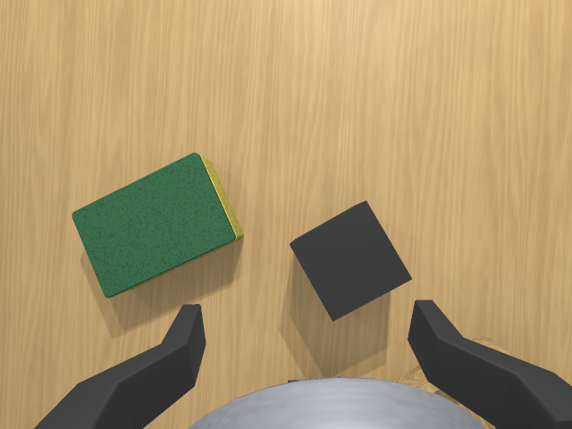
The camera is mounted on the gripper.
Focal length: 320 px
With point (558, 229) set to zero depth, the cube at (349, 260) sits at -4 cm.
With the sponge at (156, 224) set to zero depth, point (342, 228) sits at -4 cm.
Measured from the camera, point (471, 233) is 25 cm away.
